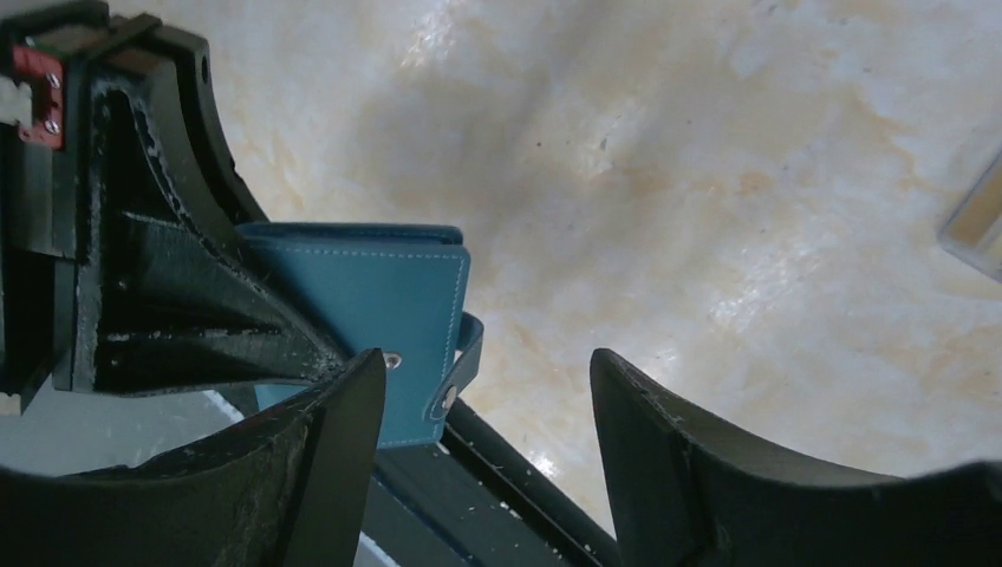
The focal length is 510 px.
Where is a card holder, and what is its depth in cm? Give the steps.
Pixel: (377, 277)
Opposite edges: (334, 335), (466, 249)
Size in pixels = sqrt((466 - 334)^2 + (335 - 249)^2) = 158 px
Physical size: about 5.7 cm
Distance from the camera = focal length * physical size / size in pixels = 510 * 5.7 / 158 = 18.4 cm
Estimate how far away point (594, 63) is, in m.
0.24
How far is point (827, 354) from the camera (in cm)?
25.2
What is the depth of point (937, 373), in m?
0.24
